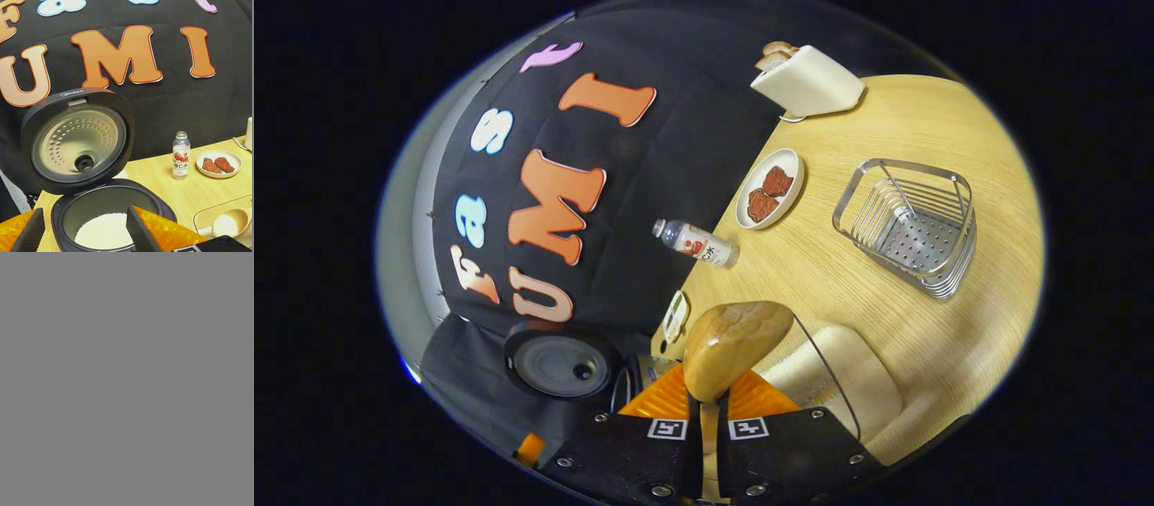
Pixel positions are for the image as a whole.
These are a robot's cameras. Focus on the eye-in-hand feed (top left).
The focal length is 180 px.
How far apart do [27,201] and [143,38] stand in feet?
4.345

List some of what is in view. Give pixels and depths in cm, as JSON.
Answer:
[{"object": "rice cooker", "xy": [107, 228], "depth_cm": 36.9}]

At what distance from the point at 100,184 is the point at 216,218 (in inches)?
14.65

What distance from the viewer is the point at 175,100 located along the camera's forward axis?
0.792 m

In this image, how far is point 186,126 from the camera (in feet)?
2.764

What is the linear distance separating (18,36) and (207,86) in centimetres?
92.3

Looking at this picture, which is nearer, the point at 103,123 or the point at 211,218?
the point at 103,123

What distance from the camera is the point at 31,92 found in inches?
28.06

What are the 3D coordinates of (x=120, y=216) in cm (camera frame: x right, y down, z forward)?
(0.0, 27.2, 41.5)

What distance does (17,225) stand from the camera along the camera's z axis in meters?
0.086

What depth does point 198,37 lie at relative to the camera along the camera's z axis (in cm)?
68.9

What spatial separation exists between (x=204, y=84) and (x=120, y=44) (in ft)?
1.441

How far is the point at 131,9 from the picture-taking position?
62.5 centimetres

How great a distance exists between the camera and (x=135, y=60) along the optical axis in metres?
0.712

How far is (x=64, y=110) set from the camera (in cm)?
27.3

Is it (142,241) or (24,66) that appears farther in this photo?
(24,66)

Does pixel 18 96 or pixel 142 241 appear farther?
pixel 18 96

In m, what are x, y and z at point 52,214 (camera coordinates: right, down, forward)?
(-0.151, 0.223, 0.314)
